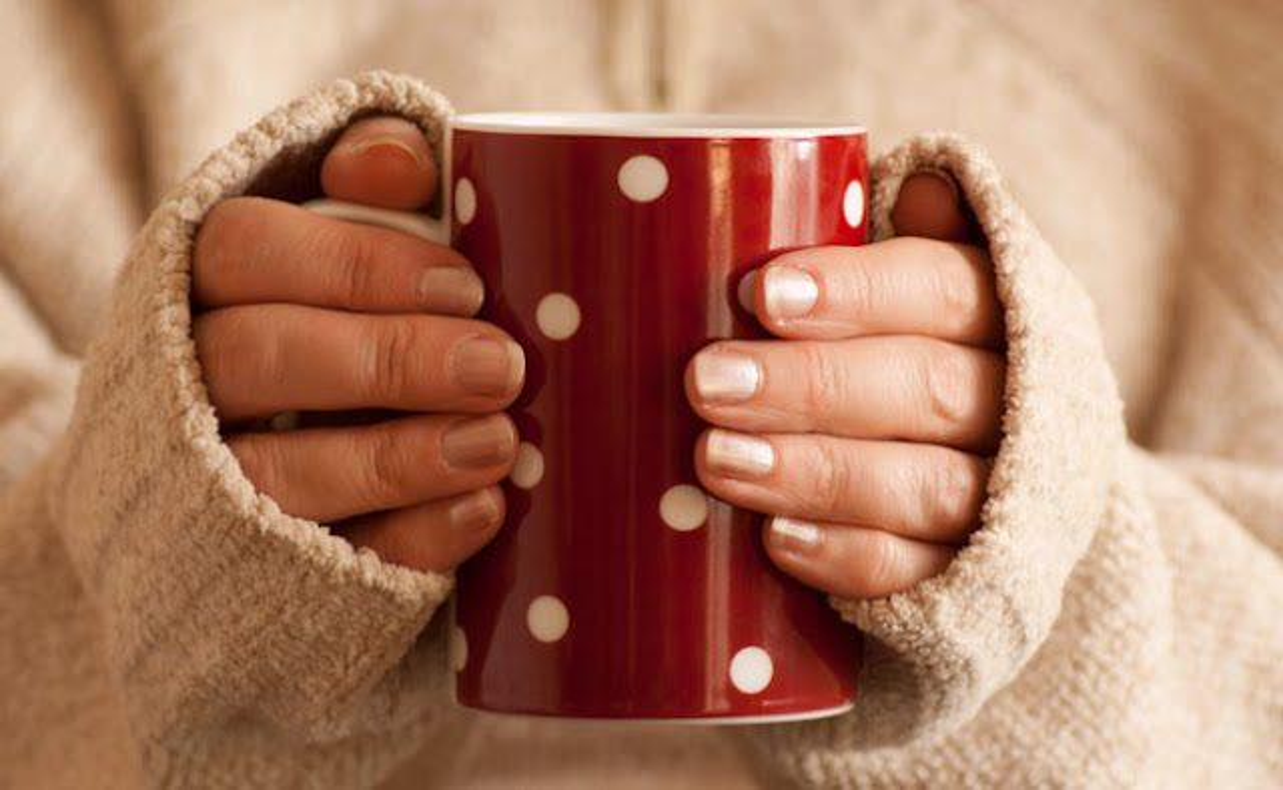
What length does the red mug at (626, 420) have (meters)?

My estimate is 0.113 meters.

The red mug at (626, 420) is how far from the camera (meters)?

Its depth is about 0.412 meters.

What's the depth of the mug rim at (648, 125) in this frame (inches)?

Somewhere near 18.1 inches.

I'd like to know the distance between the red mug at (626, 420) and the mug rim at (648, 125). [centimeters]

Straight line: 7.8 centimeters.

